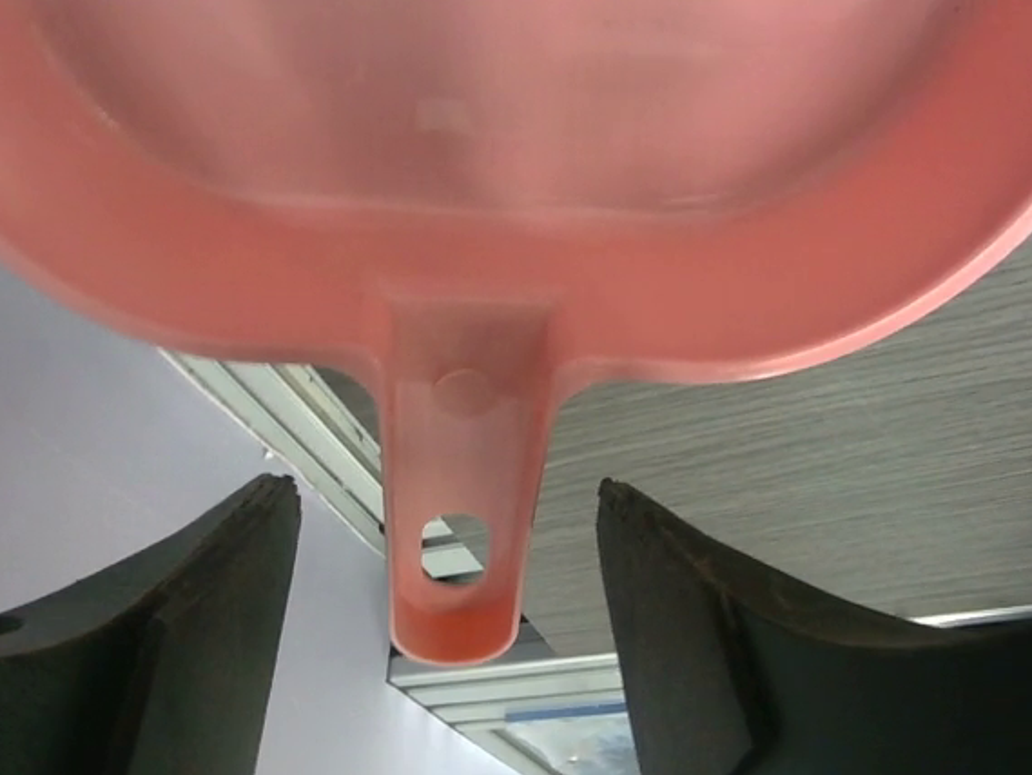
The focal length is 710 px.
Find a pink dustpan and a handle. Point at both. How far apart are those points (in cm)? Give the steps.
Pink dustpan: at (483, 187), depth ≈ 11.7 cm
Handle: at (467, 405), depth ≈ 11.2 cm
Difference across the image ≈ 3.6 cm
Depth difference = 11.7 - 11.2 = 0.5 cm
Distance = √(difference across the image² + depth difference²) = √(3.6² + 0.5²) = 3.6 cm
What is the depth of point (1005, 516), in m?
0.193
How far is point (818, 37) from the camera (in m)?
0.097
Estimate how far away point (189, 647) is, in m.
0.088
